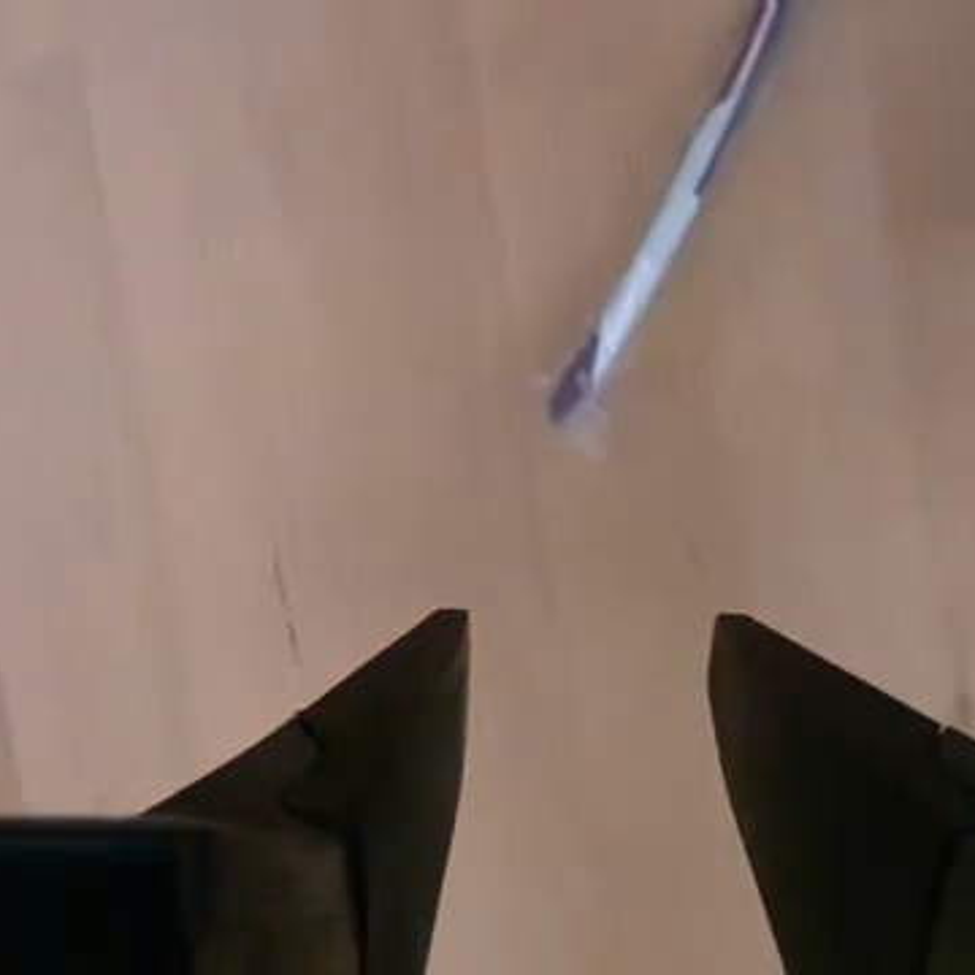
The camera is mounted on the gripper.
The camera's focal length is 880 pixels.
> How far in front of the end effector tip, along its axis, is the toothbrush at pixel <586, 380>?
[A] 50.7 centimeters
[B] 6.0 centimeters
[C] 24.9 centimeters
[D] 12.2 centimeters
D
